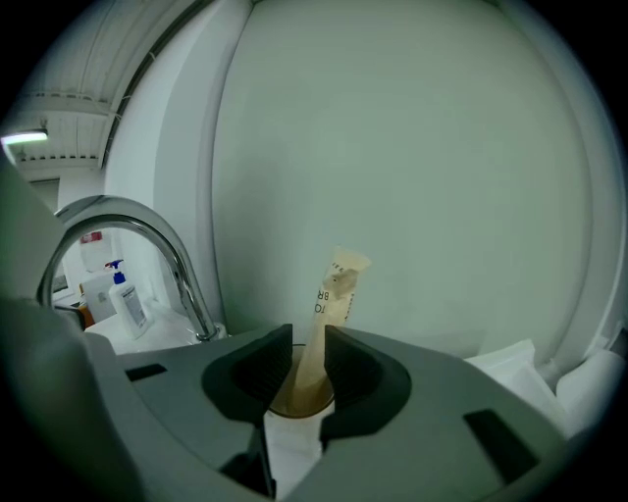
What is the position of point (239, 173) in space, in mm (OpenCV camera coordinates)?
(-179, -197, 316)

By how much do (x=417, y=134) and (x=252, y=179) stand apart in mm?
358

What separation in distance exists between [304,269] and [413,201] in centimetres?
24.9

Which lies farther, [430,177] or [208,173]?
[208,173]

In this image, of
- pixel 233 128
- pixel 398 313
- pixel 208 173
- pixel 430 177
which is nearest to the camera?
pixel 430 177

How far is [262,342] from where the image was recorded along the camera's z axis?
0.245 feet

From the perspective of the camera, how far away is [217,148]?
12.81 inches

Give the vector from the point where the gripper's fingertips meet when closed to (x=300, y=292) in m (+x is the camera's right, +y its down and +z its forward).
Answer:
(-0.020, 0.035, 0.215)

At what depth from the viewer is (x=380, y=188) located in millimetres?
241

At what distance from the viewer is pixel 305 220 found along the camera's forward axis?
0.291 m

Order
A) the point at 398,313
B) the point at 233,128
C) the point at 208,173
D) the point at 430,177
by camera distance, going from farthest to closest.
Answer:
the point at 208,173
the point at 233,128
the point at 398,313
the point at 430,177

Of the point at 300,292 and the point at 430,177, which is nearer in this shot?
the point at 430,177

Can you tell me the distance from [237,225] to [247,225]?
3.2cm

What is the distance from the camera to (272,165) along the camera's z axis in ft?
0.949

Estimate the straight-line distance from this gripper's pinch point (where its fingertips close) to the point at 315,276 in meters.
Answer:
0.199

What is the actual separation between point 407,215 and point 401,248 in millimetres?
62

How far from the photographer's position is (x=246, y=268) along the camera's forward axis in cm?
35.4

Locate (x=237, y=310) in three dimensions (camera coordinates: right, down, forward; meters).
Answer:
(-0.220, 0.168, 0.393)

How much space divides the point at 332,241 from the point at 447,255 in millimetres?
229

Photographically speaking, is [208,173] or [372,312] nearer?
[372,312]

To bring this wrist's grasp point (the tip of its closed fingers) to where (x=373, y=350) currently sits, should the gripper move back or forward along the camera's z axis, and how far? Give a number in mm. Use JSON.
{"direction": "back", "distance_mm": 42}

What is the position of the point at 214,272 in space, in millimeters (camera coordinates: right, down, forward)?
(-296, 57, 396)

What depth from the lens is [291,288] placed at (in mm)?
326

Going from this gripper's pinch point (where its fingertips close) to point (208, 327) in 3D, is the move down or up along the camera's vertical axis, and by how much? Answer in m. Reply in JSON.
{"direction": "down", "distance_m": 0.030}

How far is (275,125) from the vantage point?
10.66 inches

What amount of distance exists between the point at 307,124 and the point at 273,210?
20.1 centimetres

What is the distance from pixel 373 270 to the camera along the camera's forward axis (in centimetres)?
27.0
